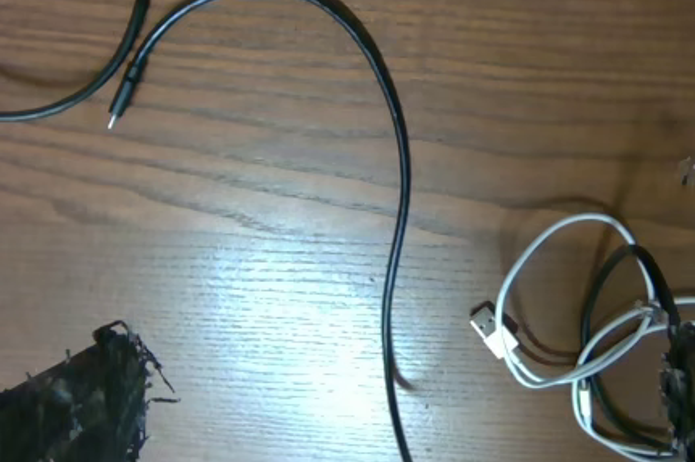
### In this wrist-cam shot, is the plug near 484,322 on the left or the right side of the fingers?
right

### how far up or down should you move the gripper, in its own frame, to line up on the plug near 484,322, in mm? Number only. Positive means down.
108

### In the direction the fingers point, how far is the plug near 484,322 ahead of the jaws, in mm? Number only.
151

